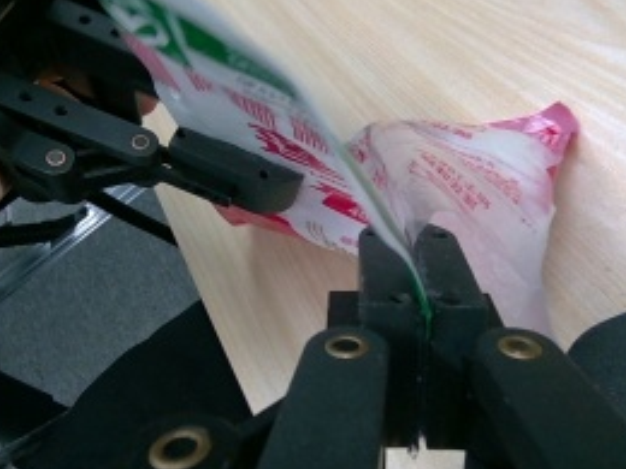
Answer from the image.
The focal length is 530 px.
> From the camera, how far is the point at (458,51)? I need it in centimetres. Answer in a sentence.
The camera is separated from the point at (458,51) by 27.1 centimetres.
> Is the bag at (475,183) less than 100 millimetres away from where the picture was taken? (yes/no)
no
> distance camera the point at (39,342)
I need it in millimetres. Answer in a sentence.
Along the camera's viewing axis, the point at (39,342) is 1284 millimetres out.
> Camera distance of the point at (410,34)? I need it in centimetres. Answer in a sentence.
The z-distance from the camera to the point at (410,34) is 29.3 centimetres.
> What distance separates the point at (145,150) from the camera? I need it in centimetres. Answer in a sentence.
Relative to the camera, the point at (145,150) sits at a depth of 15.3 centimetres.
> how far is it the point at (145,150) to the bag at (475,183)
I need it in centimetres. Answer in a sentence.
distance from the point at (145,150) to the bag at (475,183) is roughly 10.3 centimetres
